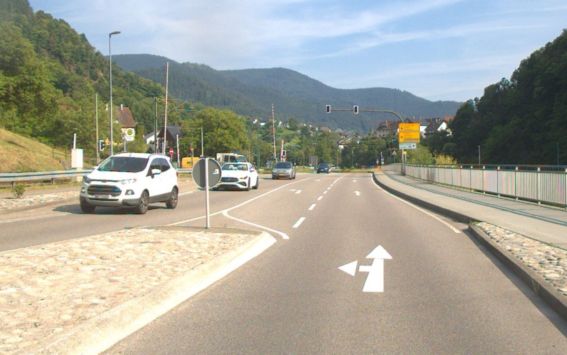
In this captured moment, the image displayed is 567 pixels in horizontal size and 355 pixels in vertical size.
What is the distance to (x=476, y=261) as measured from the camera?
10757 millimetres

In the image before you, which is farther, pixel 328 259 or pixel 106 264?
pixel 328 259

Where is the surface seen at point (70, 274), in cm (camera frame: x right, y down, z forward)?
(-241, 104, 802)

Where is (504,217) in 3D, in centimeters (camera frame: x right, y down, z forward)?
(551, 95, 1684)

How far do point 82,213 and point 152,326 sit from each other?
13239 millimetres

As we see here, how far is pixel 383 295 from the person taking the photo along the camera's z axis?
7.95 meters

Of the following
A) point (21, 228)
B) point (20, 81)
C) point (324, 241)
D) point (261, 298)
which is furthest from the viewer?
point (20, 81)

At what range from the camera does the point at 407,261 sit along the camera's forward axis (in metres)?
10.7

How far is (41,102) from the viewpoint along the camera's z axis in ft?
192

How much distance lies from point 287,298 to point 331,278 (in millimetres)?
1437

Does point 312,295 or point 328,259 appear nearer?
point 312,295

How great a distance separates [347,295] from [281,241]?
5.28 m

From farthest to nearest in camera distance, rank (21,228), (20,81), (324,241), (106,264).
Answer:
(20,81) > (21,228) > (324,241) > (106,264)

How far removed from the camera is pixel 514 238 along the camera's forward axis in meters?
12.4

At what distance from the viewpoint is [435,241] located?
13237 mm

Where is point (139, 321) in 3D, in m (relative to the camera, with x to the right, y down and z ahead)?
(-1.29, 1.22, 6.29)

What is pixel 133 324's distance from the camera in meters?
6.23

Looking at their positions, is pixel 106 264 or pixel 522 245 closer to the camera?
pixel 106 264

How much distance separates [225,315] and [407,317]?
1785mm

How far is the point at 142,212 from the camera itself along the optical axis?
19.7 meters

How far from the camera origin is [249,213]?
19869 mm

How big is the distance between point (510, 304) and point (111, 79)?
3525 cm

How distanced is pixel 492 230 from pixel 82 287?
9252mm
